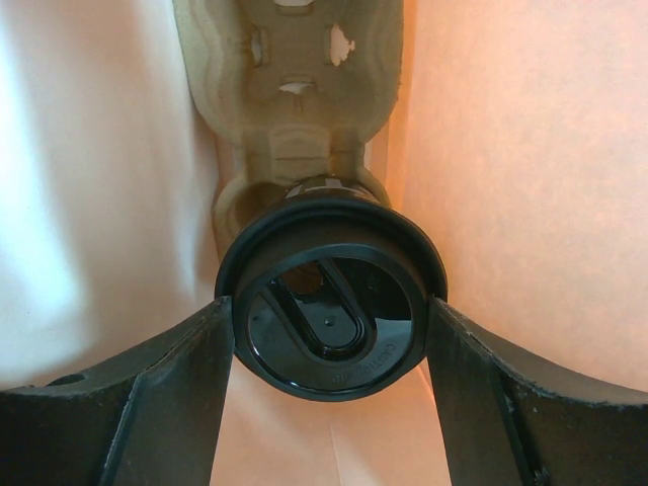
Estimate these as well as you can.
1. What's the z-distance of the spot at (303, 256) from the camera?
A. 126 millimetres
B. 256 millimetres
A. 126 millimetres
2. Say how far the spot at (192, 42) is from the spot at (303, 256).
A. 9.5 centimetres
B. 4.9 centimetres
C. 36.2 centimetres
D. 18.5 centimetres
A. 9.5 centimetres
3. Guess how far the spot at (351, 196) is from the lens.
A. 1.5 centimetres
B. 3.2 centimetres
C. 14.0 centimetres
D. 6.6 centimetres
C. 14.0 centimetres
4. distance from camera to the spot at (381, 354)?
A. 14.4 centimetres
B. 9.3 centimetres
A. 14.4 centimetres
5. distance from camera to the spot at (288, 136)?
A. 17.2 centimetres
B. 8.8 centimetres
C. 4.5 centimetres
A. 17.2 centimetres
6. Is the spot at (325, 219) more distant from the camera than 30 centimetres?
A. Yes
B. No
B. No
